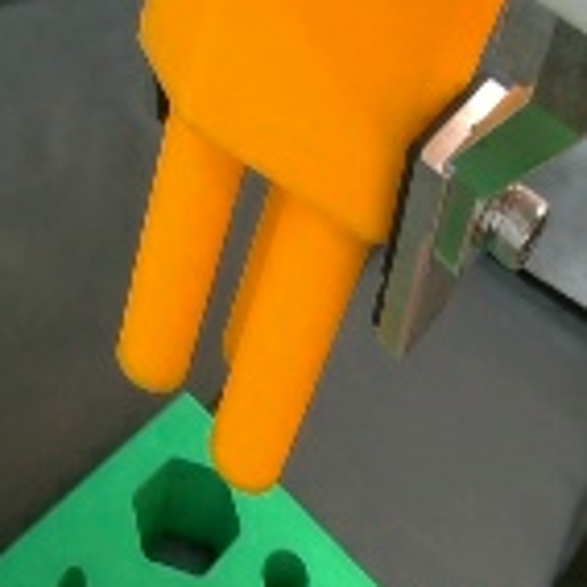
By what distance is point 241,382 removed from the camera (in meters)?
0.148

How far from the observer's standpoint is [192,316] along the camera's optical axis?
0.151m

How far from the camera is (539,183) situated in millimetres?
582

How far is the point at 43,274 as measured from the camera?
336mm

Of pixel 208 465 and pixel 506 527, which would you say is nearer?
pixel 208 465

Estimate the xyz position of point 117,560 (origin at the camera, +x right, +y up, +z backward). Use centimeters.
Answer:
(-7.9, -9.0, -28.5)

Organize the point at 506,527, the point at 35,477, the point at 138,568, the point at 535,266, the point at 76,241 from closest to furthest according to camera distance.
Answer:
the point at 138,568 → the point at 35,477 → the point at 76,241 → the point at 506,527 → the point at 535,266

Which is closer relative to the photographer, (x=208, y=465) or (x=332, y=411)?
(x=208, y=465)

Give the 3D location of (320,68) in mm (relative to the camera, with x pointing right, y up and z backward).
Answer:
(4, 28, -110)

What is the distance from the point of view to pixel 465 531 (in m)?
0.401

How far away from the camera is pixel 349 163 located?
0.382 ft

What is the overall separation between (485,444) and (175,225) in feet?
1.177

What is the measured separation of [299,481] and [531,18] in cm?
40.8

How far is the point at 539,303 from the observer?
56.1 cm

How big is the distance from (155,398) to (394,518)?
6.11 inches

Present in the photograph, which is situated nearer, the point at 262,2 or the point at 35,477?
the point at 262,2

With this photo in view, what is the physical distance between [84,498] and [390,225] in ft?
0.746

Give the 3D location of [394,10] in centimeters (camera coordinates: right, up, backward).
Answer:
(1.6, 3.4, -10.5)

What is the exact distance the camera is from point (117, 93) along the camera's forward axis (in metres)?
0.381

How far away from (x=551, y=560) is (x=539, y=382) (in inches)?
4.92

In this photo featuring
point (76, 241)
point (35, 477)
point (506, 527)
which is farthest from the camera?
point (506, 527)

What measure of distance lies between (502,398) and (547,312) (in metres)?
0.108

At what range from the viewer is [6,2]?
33.6 cm
